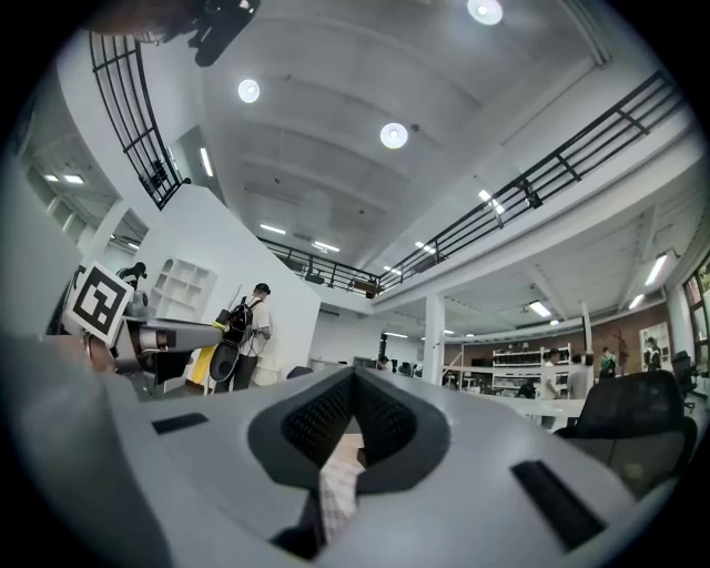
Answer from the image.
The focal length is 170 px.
- the spot at (442,219) depth value: 5.64 m.
- point-to-point distance the spot at (442,219)–the spot at (280,180): 6.15 m.
- distance from camera to the spot at (280,180): 5.17 m.
- the spot at (332,231) distance from lens: 7.44 m.
- the spot at (477,200) distance to camera: 4.54 m.
- the spot at (488,362) camera depth: 5.56 m.
